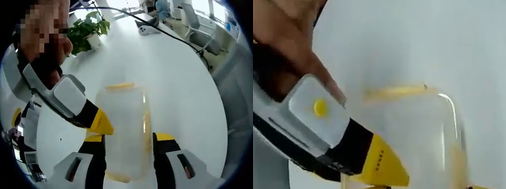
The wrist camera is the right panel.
> Tell me the distance from the viewpoint to the yellow latch at pixel (397, 92).
[A] 9.4 inches [B] 17.7 inches
A
> need distance point (427, 75) to the yellow latch at pixel (397, 92)
[A] 3.8 inches [B] 2.0 inches [C] 1.0 inches [D] 0.5 inches
B
> How do point (334, 186) and point (328, 178) compare, which is closer to the camera?
[A] point (334, 186) [B] point (328, 178)
B
> How far is point (438, 174) located from point (334, 186)?
[A] 11.4 inches [B] 6.5 inches
B
